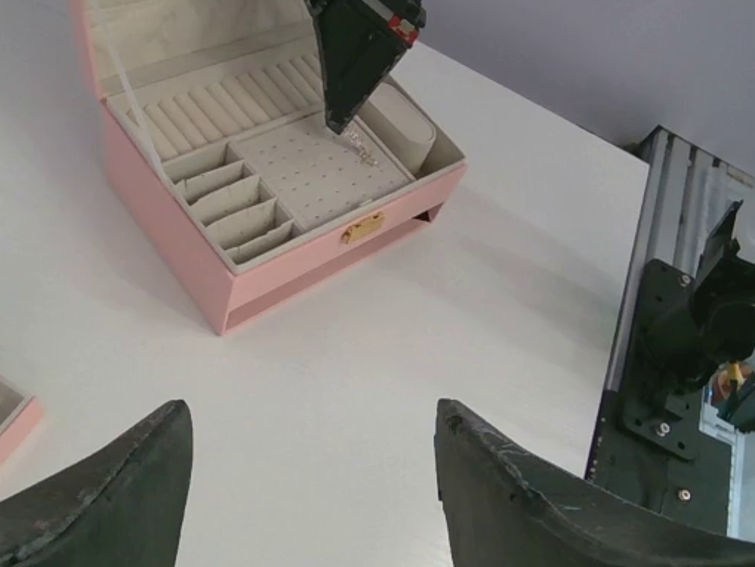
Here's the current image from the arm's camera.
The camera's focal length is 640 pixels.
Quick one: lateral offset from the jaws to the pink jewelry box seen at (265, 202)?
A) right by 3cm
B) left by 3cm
B) left by 3cm

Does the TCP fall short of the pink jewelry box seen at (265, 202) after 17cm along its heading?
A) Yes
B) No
A) Yes

